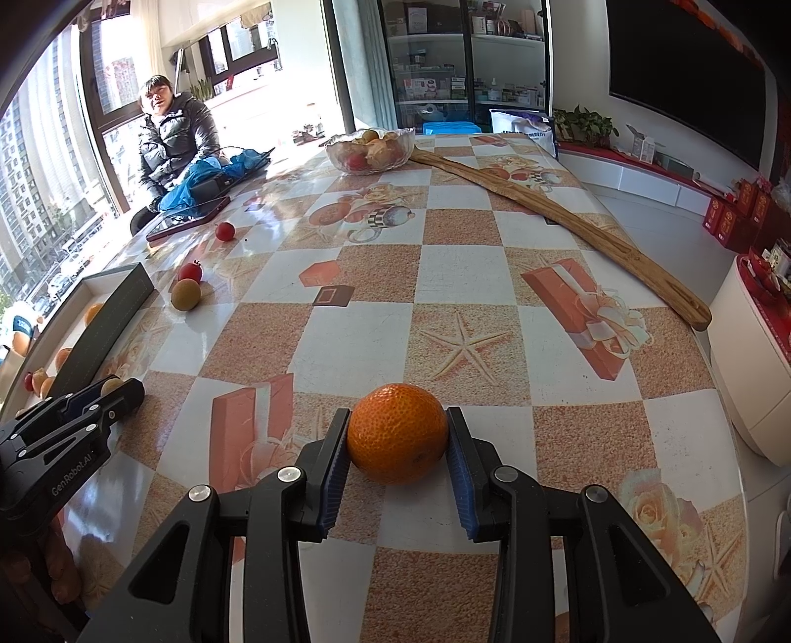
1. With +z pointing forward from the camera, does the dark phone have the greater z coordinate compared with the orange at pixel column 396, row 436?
yes
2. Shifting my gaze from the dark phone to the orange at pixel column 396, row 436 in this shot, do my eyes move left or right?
right
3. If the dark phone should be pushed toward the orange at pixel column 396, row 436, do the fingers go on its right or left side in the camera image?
left
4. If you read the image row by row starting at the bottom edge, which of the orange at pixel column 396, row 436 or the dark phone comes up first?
the orange
